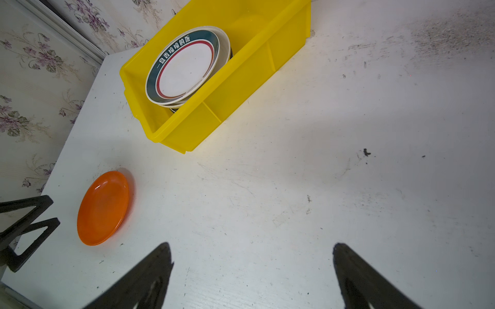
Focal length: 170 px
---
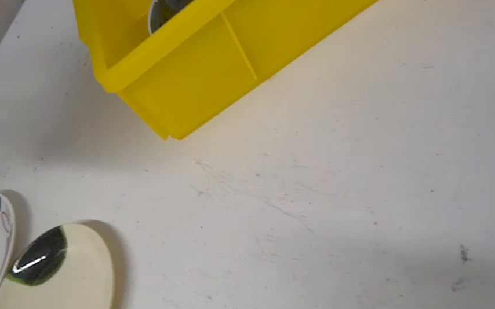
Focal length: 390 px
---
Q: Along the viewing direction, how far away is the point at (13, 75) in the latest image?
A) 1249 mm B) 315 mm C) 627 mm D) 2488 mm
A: C
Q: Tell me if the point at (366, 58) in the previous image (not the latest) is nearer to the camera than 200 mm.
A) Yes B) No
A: B
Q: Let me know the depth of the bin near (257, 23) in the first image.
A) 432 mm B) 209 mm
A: A
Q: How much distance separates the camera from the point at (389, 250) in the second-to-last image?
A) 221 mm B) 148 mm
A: A
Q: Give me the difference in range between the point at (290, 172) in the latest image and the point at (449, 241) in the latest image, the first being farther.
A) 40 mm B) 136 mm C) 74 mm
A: C
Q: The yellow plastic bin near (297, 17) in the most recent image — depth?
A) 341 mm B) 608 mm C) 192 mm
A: A
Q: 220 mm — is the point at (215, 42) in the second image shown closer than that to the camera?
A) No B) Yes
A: A
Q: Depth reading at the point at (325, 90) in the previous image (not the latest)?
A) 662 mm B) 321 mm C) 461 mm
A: B
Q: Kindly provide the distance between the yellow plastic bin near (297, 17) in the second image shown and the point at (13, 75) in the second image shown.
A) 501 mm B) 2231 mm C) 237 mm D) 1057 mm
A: A
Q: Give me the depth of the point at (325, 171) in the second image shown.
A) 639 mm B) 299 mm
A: B
